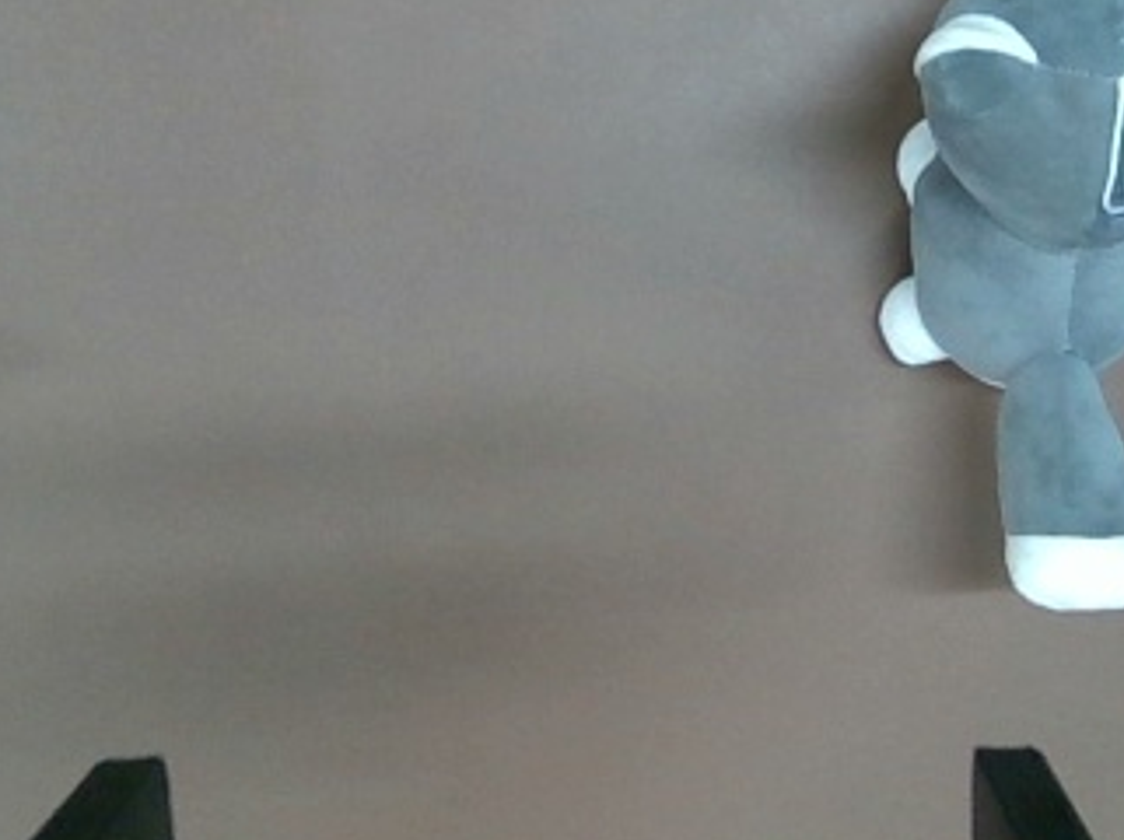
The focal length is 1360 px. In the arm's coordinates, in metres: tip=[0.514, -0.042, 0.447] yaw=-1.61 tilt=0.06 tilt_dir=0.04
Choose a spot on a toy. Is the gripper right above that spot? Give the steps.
Toy: at (1094, 71)
Going straight down, the gripper lands at: (635, 358)
Error right in the picture ≈ 0.159 m
Error up in the picture ≈ 0.113 m
Picture right, in the arm's axes = (cos(yaw), sin(yaw)) = (cos(-1.61), sin(-1.61)) = (-0.039, -0.999)
Picture up, in the arm's axes = (-sin(yaw), cos(yaw)) = (0.999, -0.039)
Move = error right × picture right + error up × picture up = 0.159 × (-0.039, -0.999) + 0.113 × (0.999, -0.039) = (0.107, -0.163) m
Target = tip + move = (0.514, -0.042) + (0.107, -0.163) = (0.621, -0.205) m
Distance to move = √(0.107² + (-0.163)²) = 0.195 m
Lined up (within 0.02 m)? 0.195 ≥ 0.02, so no
